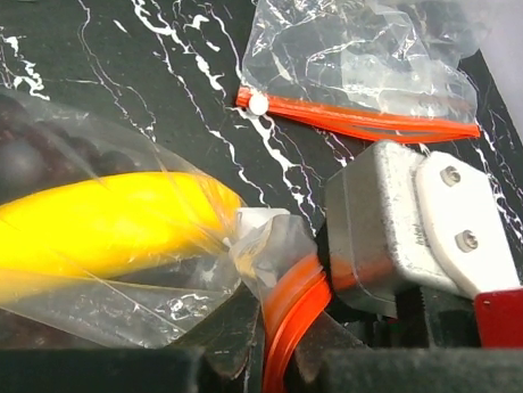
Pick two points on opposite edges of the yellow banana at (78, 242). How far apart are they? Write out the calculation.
Real span ≈ 5.3 cm
Endpoints: (65, 186), (88, 281)
Span in the image = √((88 − 65)² + (281 − 186)²) = 98 px
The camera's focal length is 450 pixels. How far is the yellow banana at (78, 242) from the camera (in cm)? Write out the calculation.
Depth = focal length × real span / span in the image = 450 × 5.3 / 98 = 24.3 cm
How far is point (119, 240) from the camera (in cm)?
23.6
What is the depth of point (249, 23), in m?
0.357
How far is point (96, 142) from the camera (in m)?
0.267
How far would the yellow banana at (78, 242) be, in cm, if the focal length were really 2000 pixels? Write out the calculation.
Depth = focal length × real span / span in the image = 2000 × 5.3 / 98 = 108.2 cm
